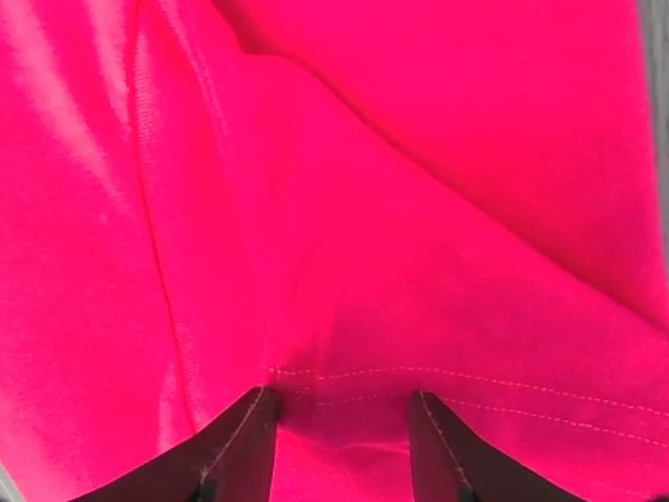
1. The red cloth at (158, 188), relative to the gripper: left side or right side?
Left.
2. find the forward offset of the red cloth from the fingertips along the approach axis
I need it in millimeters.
31 millimetres.
